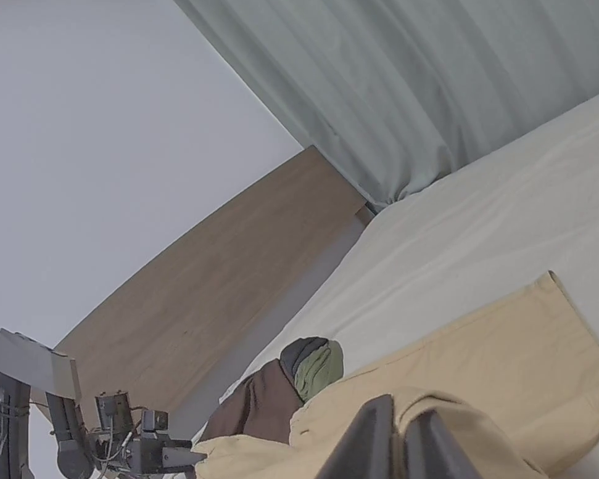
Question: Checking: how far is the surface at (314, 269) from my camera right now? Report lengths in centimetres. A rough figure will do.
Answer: Depth: 132 centimetres.

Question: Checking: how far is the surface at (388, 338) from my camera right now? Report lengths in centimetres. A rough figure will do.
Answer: Depth: 55 centimetres.

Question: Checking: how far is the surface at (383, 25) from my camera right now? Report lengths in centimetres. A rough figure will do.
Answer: Depth: 100 centimetres.

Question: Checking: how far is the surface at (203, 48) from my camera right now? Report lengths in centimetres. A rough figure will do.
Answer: Depth: 154 centimetres.

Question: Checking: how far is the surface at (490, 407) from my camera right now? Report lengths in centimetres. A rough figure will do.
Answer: Depth: 26 centimetres.

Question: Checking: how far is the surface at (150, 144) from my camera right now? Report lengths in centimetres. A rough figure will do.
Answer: Depth: 129 centimetres.

